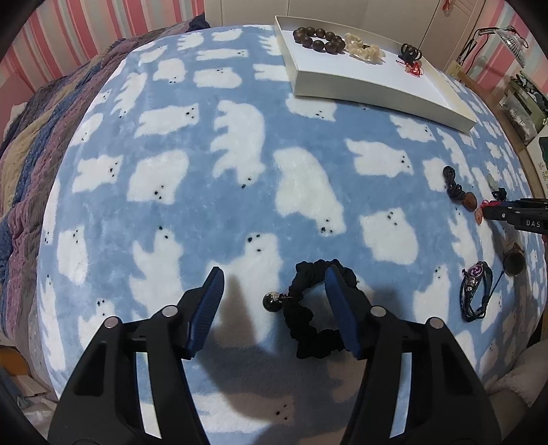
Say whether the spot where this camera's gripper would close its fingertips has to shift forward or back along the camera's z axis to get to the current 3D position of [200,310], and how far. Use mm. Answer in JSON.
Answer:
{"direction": "back", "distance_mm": 56}

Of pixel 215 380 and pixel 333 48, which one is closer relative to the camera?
pixel 215 380

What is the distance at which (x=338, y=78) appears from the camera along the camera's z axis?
17.9 centimetres

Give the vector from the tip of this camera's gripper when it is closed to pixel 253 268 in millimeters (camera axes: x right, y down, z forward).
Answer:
(-14, 0, 11)

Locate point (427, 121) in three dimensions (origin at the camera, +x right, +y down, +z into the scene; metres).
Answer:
(0.225, -0.141, 0.225)

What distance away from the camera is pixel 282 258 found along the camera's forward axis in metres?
0.146

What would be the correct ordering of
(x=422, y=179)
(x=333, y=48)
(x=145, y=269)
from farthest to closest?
(x=333, y=48)
(x=422, y=179)
(x=145, y=269)

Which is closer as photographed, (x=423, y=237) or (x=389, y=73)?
(x=423, y=237)

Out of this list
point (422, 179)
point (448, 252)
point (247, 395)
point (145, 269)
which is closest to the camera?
point (247, 395)

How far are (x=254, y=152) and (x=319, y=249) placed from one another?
9.6cm

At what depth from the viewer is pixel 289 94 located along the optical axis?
0.206 metres

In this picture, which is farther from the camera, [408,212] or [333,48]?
[333,48]

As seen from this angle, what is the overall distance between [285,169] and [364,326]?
0.134 m

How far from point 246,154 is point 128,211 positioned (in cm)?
11.2

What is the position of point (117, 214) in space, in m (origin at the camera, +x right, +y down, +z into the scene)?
(-0.132, -0.003, 0.143)

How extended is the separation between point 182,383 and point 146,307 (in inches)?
4.28

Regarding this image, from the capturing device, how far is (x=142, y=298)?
0.125 meters

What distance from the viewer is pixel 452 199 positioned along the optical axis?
180mm

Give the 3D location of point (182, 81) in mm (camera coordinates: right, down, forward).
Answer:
(-113, -169, 204)

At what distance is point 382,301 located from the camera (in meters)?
0.138

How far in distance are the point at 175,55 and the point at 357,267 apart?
371 millimetres

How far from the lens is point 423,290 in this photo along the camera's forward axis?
14.3cm

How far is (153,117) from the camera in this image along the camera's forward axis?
18.2 cm

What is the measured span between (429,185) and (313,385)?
0.719 ft

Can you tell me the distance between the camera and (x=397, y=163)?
0.610 feet

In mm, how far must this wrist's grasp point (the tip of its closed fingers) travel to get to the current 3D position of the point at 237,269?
26

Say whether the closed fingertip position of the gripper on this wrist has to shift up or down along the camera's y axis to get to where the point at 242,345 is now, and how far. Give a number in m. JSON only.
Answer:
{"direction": "down", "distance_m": 0.051}
